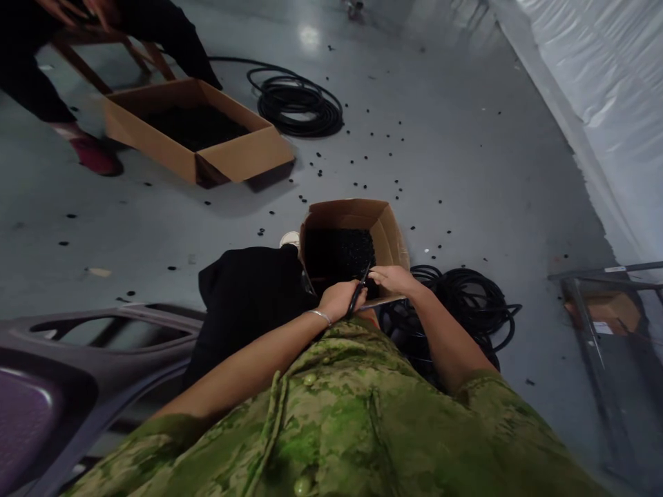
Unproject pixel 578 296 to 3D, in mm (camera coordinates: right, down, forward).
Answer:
(1273, 334, 903)

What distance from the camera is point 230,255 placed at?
1.348 feet

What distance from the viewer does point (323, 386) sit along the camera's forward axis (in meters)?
0.204

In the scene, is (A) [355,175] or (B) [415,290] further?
(A) [355,175]

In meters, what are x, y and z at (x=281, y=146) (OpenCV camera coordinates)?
(-0.199, -0.585, 1.009)

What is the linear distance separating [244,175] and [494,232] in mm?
1322

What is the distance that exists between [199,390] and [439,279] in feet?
2.882

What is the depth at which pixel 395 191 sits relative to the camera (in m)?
1.130

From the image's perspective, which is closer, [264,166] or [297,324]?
[297,324]

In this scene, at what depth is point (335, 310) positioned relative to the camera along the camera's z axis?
0.385 metres

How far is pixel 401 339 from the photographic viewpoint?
0.834 metres

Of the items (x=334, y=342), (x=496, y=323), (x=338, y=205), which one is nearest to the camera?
(x=334, y=342)

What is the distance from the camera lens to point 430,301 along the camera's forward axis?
36.2 cm

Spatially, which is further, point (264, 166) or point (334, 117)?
point (334, 117)

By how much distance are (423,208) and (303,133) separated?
830 mm

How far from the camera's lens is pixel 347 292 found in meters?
0.419

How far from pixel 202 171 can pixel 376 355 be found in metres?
1.022

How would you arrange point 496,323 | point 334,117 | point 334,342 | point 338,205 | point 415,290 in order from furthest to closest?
point 334,117, point 496,323, point 338,205, point 415,290, point 334,342

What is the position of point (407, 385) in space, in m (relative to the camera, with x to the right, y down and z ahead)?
(0.072, 0.169, 0.194)

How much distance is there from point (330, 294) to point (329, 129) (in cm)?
127.4

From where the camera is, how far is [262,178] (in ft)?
3.565

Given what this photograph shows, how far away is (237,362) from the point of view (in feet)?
0.970

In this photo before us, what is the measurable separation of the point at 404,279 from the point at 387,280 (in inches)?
1.36
